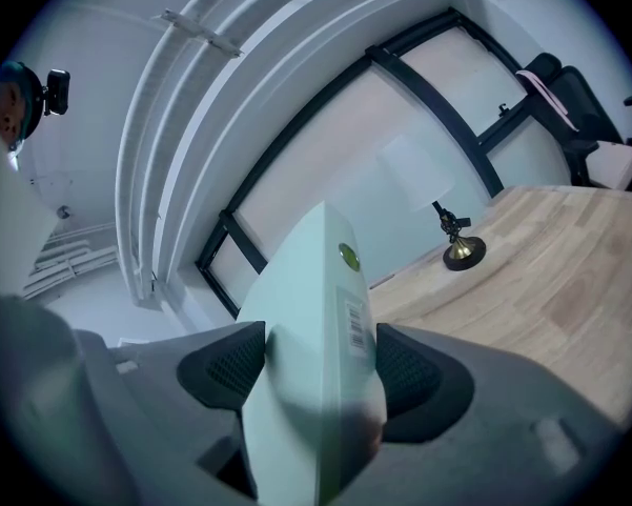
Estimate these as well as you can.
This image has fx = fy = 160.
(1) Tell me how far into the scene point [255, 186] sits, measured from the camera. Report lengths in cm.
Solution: 110.1 centimetres
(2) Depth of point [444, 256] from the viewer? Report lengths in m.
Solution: 0.386 metres
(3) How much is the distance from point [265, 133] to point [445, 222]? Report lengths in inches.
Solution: 39.8 inches
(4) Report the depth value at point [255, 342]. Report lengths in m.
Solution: 0.079 metres
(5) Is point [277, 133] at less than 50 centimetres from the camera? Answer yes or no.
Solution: no
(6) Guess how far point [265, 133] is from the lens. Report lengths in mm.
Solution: 789 millimetres
